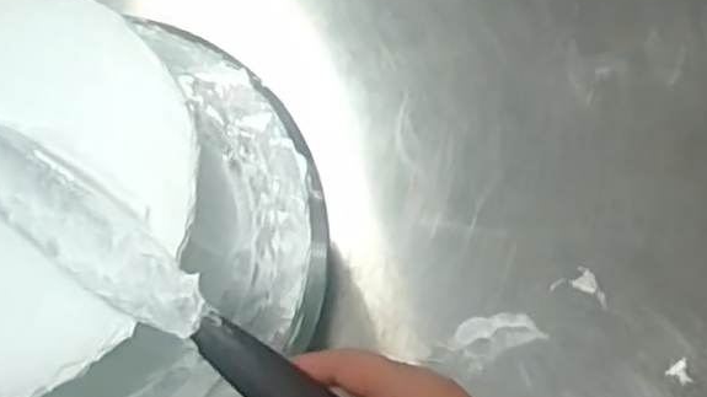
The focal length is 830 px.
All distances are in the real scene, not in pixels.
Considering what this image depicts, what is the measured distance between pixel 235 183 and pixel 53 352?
16.0cm

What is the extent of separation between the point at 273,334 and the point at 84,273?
0.12 m

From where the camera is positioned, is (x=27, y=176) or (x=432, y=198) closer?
(x=27, y=176)

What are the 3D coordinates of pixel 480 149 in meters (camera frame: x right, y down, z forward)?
(0.097, -0.037, 0.627)

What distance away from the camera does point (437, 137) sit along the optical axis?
24.95 inches

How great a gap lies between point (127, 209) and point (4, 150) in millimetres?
63

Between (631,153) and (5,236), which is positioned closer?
(5,236)

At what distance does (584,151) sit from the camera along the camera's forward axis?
2.030 feet

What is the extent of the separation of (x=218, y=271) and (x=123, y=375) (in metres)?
0.07

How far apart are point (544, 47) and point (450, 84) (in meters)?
0.08

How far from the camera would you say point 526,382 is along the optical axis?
567 millimetres

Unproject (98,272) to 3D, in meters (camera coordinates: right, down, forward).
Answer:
(-0.109, 0.032, 0.366)

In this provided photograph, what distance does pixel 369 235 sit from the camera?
0.61m

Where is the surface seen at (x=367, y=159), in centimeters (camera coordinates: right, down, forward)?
(1.1, -3.0, 63.0)

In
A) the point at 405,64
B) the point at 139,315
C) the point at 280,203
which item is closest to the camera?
the point at 139,315

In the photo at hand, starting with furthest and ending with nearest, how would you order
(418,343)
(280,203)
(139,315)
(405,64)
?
(405,64) → (418,343) → (280,203) → (139,315)

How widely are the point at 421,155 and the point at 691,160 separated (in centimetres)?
20.5

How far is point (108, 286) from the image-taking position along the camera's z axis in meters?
0.36

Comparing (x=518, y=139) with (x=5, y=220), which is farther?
(x=518, y=139)

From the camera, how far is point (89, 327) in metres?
0.36

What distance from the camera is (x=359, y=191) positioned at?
622 mm

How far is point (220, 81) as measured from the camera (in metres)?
0.51

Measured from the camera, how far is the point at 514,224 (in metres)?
0.60
